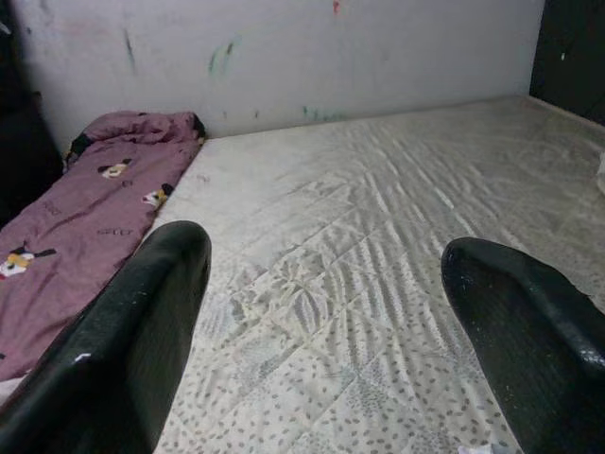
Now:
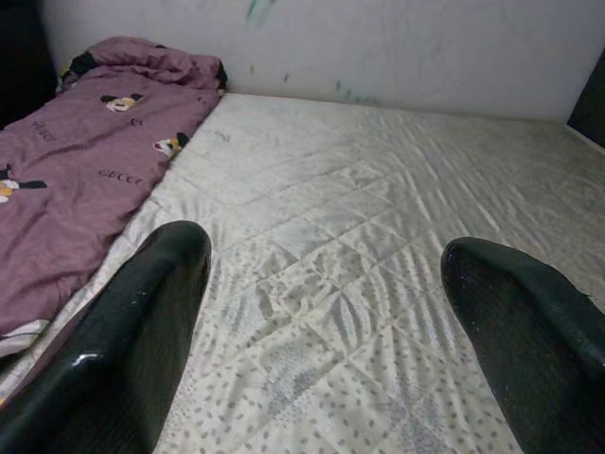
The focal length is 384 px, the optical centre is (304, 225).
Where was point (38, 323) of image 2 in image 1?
hidden
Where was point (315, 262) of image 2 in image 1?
[281, 269]
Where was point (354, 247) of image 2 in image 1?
[316, 249]
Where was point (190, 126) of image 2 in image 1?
[173, 176]
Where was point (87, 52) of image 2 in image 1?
[82, 133]
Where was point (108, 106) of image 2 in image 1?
[103, 175]
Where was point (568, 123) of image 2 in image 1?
[530, 93]
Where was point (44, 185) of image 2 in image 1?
[54, 251]
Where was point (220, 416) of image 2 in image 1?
[198, 405]
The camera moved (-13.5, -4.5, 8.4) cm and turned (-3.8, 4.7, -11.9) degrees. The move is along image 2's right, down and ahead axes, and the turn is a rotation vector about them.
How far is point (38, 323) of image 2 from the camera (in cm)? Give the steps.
In image 1: hidden, so can't triangulate
Estimated depth ~ 49.1 cm
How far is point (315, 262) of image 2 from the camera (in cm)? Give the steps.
In image 1: (281, 269)
Lens distortion: small
Corrected for the turn = (281, 269) rotated by (3.8, -4.7, 11.9) degrees = (244, 235)
Parallax in x = 244 - 315 = -71 px
Pixels from centre = 244 - 304 = -60 px
Depth = (focal length * move right - pixels from centre * move ahead) / parallax = (384 * (-13.5) - (-60) * 8.4) / (-71) = (-5184 - (-504)) / (-71) = -4680 / (-71) = 65.9 cm
